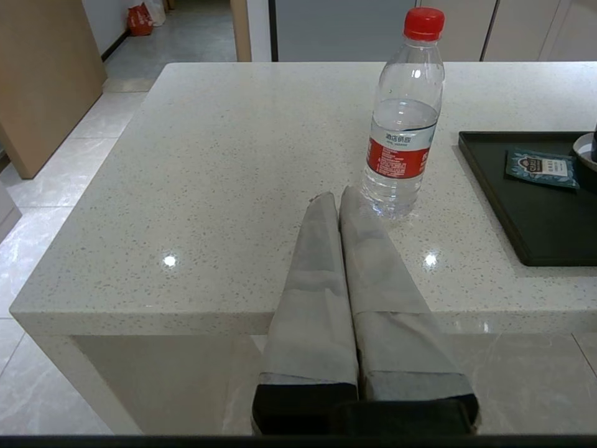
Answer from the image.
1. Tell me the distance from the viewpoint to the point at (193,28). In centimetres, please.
326.7
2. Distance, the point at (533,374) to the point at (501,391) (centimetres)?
11.6
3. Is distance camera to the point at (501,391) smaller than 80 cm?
no
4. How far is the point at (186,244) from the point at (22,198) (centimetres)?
172.8
